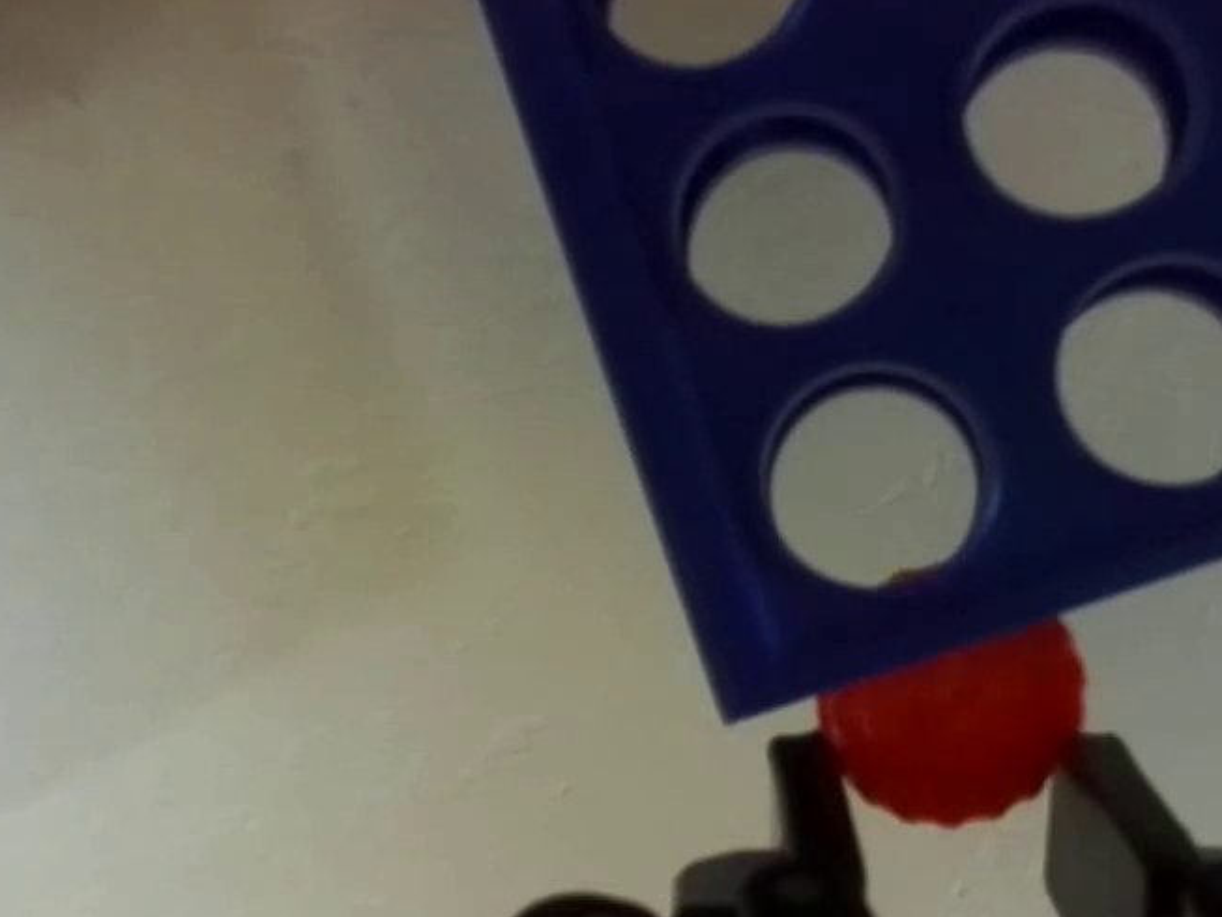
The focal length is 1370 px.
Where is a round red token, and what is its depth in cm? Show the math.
Pixel: (951, 730)
Edges: (939, 660), (992, 816)
Span in pixels = sqrt((992 - 939)^2 + (816 - 660)^2) = 165 px
Physical span ≈ 2.0 cm
Distance = focal length * physical span / span in pixels = 1370 * 2.0 / 165 = 16.6 cm
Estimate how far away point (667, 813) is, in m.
0.347
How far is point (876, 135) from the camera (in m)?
0.163
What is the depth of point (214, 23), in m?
0.359
